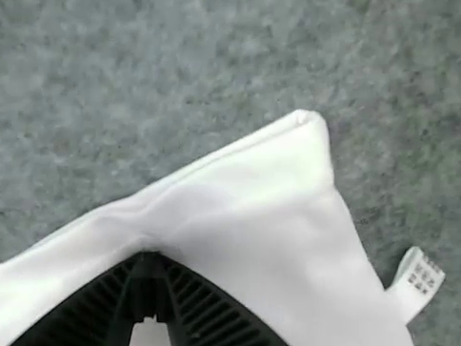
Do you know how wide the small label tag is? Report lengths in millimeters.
14 millimeters
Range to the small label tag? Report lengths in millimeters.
121 millimeters
